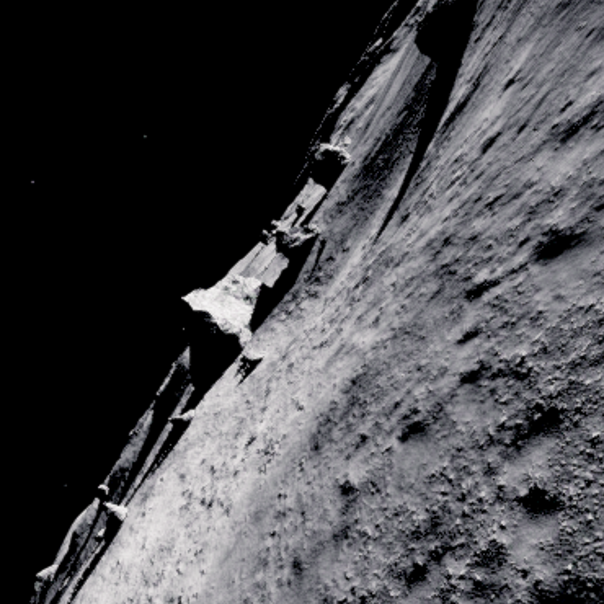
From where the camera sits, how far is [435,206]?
17.6 m

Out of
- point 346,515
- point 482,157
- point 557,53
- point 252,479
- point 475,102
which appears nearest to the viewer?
point 346,515

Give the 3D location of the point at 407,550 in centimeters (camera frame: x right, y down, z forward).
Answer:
(157, 366, 745)

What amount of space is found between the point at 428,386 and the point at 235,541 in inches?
384

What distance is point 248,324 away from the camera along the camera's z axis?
54.2 metres

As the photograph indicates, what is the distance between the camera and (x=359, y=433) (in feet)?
38.8

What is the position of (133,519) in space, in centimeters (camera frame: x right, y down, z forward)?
(-1085, 1447, 3650)

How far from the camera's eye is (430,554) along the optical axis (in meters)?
6.90

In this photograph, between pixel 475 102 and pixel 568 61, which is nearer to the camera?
pixel 568 61

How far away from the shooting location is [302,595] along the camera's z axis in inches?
391

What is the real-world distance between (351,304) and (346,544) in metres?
14.7

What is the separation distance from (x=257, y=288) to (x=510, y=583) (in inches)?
2111

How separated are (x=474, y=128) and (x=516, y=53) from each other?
2881mm

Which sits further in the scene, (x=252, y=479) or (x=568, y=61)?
(x=252, y=479)

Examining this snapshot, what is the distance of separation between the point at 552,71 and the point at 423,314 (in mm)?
6962

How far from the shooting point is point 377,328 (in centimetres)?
1547

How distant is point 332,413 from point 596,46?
1112 centimetres

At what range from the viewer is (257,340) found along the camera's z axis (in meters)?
50.5

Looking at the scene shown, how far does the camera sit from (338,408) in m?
14.5

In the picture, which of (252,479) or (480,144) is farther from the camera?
(252,479)

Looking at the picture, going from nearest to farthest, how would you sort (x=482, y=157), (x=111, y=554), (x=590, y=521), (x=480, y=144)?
(x=590, y=521)
(x=482, y=157)
(x=480, y=144)
(x=111, y=554)

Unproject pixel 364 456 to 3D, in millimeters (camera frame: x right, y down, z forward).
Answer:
(1358, 3236, 10790)

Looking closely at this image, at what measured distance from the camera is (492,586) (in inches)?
217
